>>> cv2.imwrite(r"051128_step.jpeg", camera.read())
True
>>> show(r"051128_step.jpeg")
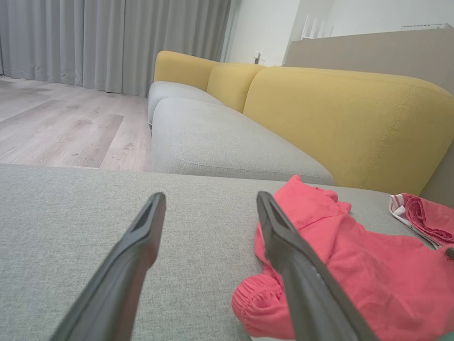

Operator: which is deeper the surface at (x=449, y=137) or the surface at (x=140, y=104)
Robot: the surface at (x=140, y=104)
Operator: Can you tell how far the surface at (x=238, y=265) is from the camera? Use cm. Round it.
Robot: 23 cm
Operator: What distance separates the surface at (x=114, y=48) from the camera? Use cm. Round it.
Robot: 302 cm
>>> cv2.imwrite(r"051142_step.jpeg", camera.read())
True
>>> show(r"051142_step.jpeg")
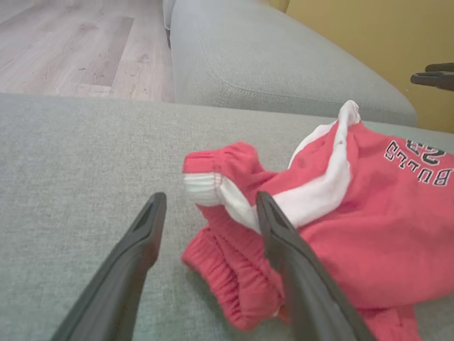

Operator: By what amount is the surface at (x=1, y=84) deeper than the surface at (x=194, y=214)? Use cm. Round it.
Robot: 66 cm
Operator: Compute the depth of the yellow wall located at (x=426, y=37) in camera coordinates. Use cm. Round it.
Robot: 64 cm
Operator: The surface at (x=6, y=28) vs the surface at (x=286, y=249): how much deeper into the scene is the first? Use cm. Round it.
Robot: 108 cm
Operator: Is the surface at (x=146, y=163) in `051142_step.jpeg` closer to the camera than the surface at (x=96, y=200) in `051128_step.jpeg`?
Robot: yes
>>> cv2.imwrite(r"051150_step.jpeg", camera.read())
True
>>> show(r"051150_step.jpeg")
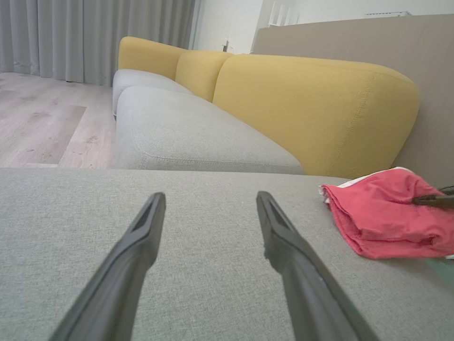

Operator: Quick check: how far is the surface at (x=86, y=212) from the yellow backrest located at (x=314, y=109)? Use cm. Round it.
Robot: 79 cm
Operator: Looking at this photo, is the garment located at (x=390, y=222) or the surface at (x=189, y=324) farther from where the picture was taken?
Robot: the garment located at (x=390, y=222)
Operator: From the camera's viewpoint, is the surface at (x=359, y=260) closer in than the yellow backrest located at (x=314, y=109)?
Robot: yes
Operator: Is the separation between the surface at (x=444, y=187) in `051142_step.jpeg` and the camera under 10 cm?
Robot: no
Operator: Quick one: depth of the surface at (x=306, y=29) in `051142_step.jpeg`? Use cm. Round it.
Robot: 90 cm
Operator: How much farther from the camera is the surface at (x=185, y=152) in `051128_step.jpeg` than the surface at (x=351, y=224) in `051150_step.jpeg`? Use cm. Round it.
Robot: 32 cm
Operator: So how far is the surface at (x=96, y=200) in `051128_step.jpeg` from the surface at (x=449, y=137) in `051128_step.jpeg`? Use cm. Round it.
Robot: 101 cm
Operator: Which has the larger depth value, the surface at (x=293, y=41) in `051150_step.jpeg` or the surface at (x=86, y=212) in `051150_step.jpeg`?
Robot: the surface at (x=293, y=41) in `051150_step.jpeg`
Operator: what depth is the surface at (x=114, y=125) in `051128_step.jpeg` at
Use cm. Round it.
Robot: 183 cm
